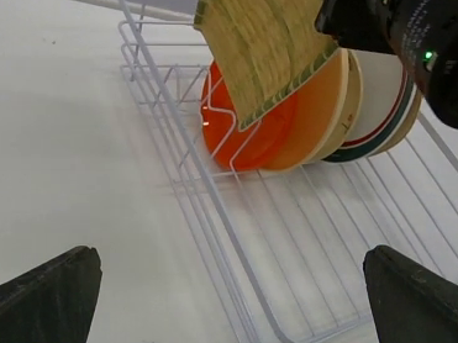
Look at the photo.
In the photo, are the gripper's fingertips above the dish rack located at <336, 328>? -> Yes.
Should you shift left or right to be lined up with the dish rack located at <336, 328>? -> For the dish rack located at <336, 328>, it's right.
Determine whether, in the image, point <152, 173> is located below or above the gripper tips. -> In the image, point <152, 173> is above the gripper tips.
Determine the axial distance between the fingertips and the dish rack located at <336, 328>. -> That'd be 0.121 metres.
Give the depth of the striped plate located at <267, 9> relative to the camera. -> The camera is 0.382 metres from the striped plate located at <267, 9>.
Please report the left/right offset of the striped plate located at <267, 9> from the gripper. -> Roughly 0.019 metres right.
